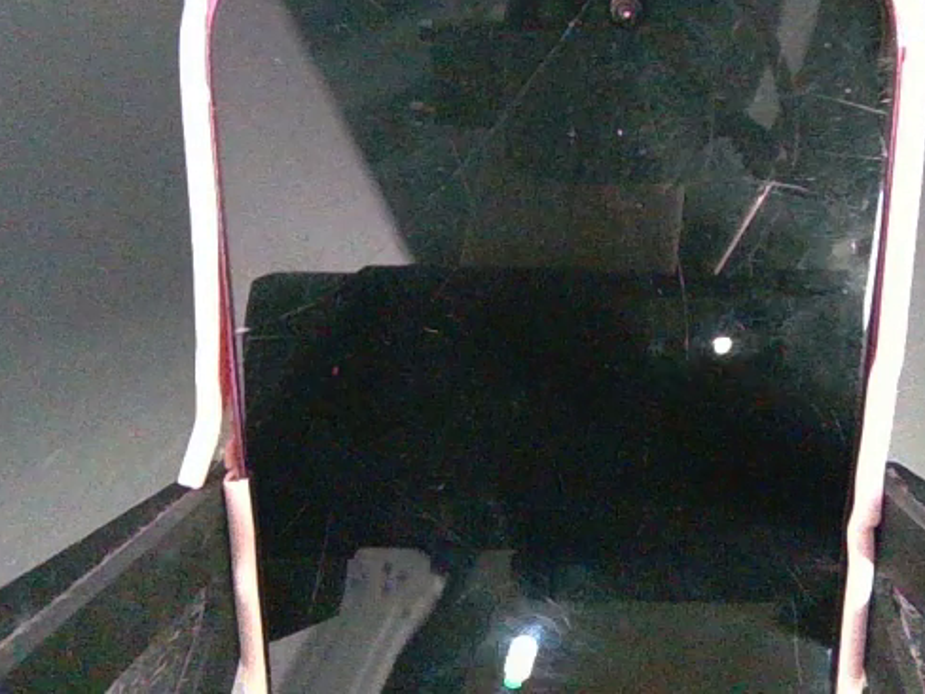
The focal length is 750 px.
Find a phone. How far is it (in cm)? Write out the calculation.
Location: (567, 167)
Edge pixels: (196, 293), (909, 296)
Size in the image = √((909 − 196)² + (296 − 293)²) = 713 px
Real size ≈ 7.6 cm
Distance from the camera = focal length × real size ÷ size in the image = 750 × 7.6 ÷ 713 = 8.0 cm
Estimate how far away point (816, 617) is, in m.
0.085
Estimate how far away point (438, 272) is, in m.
0.081
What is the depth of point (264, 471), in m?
0.083
